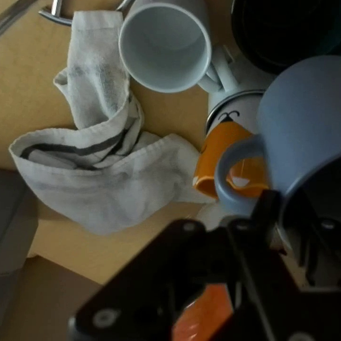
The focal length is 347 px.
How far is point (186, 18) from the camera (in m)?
0.339
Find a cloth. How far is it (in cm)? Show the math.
Pixel: (121, 184)
Edge pixels: (17, 169), (138, 101)
Size in the image = √((138 - 17)² + (169 - 101)²) = 139 px
Real size ≈ 16.9 cm
Depth = focal length × real size / size in the image = 347 × 16.9 / 139 = 42.2 cm
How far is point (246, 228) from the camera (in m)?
0.120
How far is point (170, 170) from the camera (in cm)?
45.9
